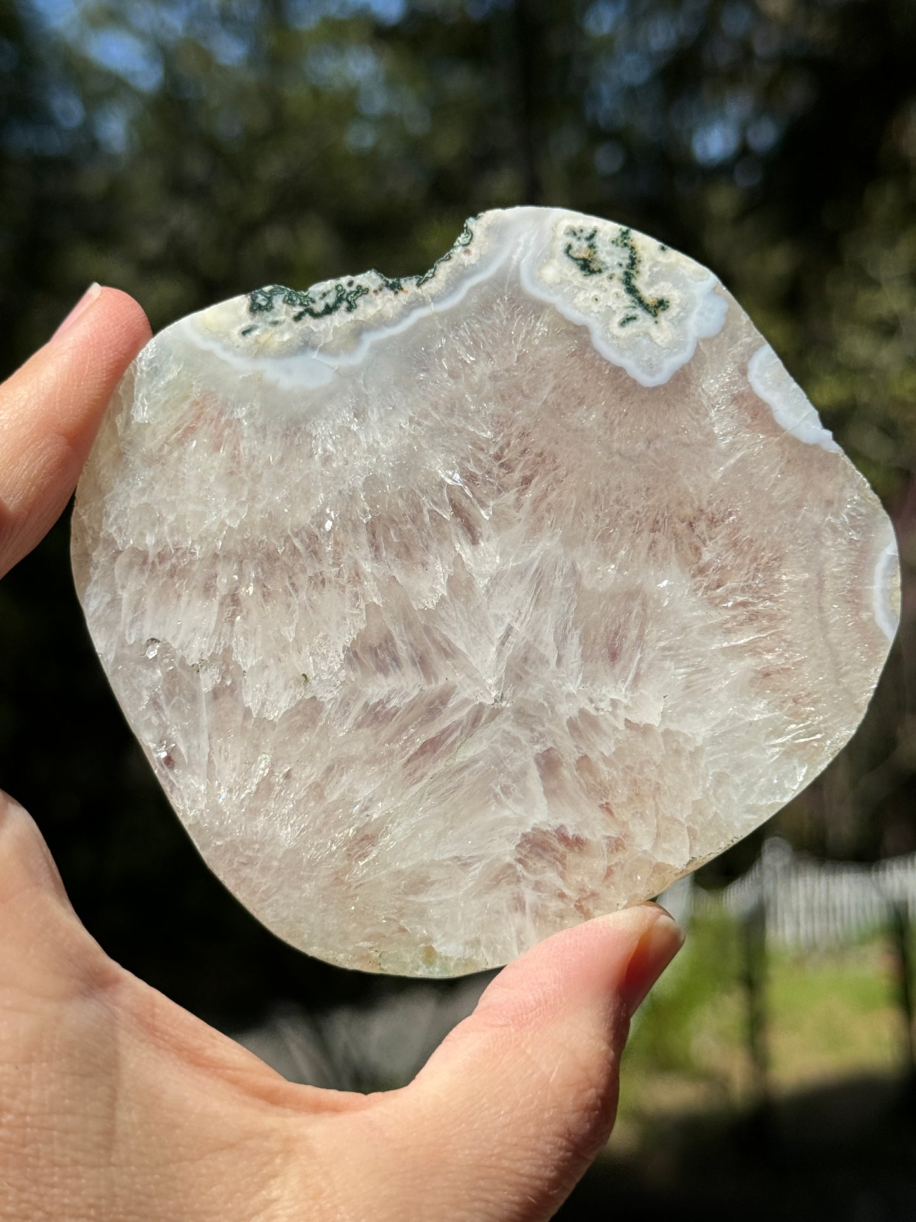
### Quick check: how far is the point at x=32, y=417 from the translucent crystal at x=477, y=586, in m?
0.054 m

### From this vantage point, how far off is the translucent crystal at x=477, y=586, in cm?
16.4 cm

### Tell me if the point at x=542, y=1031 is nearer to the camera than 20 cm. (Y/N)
Y

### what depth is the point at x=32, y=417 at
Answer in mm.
158 mm

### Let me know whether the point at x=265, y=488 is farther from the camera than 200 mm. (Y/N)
N

